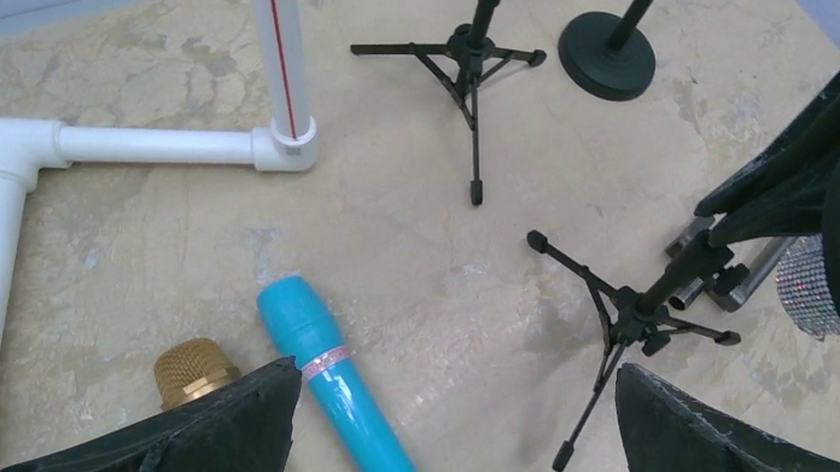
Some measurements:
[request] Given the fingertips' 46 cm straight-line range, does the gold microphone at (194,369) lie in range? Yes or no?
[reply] yes
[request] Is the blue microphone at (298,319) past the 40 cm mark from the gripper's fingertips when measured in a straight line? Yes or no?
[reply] no
